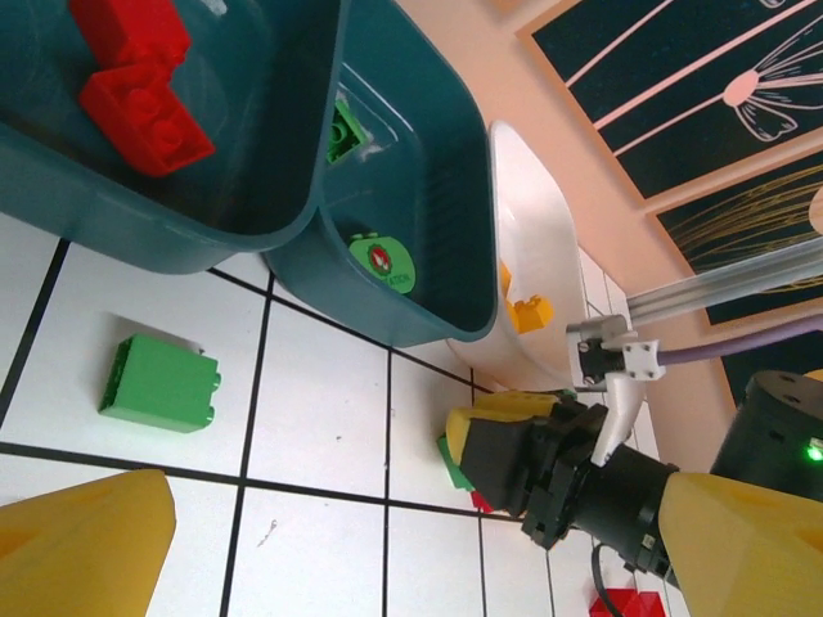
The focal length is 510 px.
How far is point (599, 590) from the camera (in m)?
0.460
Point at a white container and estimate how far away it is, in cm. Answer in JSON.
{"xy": [535, 225], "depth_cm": 55.8}
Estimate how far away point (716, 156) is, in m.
0.597
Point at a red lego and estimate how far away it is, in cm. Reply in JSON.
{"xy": [130, 102], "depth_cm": 22.4}
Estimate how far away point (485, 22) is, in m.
0.451
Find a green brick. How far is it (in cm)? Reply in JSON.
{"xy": [161, 386], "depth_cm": 20.8}
